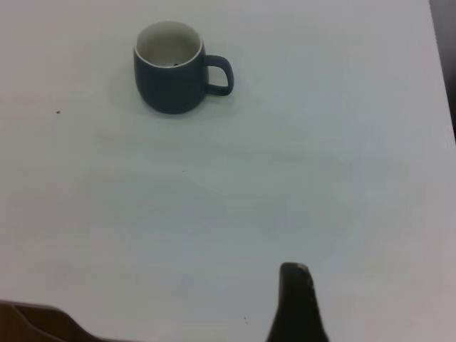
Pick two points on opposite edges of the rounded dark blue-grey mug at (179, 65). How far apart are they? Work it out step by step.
Real size ≈ 11.2 cm
Edges: (162, 21), (195, 106)
Apparent size = √((195 - 162)² + (106 - 21)²) = 91 px
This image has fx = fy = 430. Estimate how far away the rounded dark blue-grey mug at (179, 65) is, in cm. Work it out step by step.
Depth = focal length × real size / apparent size = 430 × 11.2 / 91 = 52.9 cm
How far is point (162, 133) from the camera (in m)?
0.548
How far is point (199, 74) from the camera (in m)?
0.533
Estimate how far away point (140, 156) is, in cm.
53.2
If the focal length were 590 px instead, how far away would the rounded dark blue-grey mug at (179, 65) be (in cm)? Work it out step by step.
Depth = focal length × real size / apparent size = 590 × 11.2 / 91 = 72.6 cm
